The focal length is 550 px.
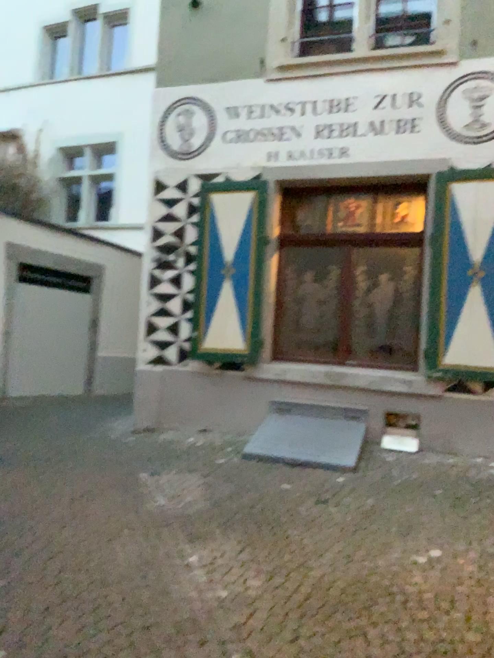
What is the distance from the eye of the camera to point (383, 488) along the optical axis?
4.18m

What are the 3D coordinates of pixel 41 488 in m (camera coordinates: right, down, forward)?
(-1.43, 1.16, 3.84)

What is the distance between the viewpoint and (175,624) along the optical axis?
2344mm

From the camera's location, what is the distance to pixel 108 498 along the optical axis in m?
3.82

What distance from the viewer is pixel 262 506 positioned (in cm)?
382

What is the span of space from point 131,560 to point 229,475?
1.64 metres

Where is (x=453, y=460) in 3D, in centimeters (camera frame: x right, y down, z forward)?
(182, 122, 485)

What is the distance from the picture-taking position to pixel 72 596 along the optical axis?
2467mm

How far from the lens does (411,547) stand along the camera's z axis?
3.15m

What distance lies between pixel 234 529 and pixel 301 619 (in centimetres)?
105

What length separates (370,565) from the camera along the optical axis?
2.94 meters

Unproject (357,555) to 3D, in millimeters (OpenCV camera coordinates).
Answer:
(621, 1300, 3064)

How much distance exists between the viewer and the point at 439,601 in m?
2.57

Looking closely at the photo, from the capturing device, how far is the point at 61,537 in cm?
309
